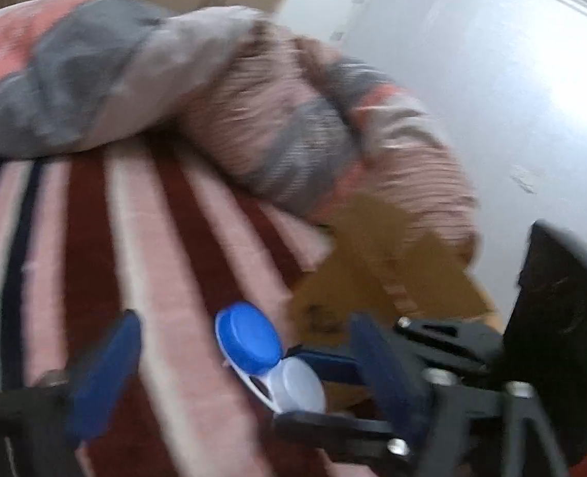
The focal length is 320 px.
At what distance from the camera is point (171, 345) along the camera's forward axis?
0.281 meters

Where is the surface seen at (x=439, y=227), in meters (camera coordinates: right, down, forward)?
(0.239, -0.016, 0.476)

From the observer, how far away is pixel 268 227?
55.2cm

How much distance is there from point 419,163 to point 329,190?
18.4 cm

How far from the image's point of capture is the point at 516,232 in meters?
1.631

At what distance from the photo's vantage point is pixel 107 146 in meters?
0.496

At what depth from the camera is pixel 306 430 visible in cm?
10.8

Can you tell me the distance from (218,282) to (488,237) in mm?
1945

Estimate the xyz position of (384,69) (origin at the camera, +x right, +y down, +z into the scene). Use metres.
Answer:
(0.824, -1.410, 2.334)

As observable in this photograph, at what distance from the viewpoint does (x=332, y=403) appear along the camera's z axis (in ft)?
1.063

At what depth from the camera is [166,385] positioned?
0.809 ft

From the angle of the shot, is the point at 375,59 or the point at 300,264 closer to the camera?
the point at 300,264

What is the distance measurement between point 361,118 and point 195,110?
322mm

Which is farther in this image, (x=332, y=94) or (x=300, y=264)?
(x=332, y=94)

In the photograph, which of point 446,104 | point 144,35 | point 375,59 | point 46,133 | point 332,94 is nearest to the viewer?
point 46,133

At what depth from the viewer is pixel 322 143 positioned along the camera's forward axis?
0.602 meters

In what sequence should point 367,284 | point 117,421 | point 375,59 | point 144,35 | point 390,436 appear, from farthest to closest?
1. point 375,59
2. point 144,35
3. point 367,284
4. point 117,421
5. point 390,436

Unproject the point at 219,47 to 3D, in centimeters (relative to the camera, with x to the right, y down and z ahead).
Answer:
(-11.5, -32.1, 44.9)

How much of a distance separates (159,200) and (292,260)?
9.05 inches

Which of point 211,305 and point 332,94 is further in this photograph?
point 332,94

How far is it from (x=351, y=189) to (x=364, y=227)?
0.226 m

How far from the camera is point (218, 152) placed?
23.25 inches

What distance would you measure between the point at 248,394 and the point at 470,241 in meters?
0.448
